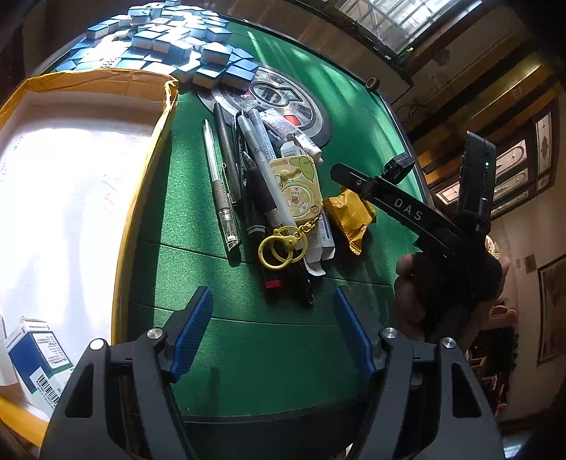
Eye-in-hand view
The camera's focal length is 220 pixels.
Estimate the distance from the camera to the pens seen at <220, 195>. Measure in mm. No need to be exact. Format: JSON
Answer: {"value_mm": 182}
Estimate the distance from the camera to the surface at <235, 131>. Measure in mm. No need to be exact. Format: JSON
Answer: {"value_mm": 211}
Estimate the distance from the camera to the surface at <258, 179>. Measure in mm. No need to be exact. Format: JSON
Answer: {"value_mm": 172}
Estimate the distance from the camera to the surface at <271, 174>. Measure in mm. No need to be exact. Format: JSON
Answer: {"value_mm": 184}
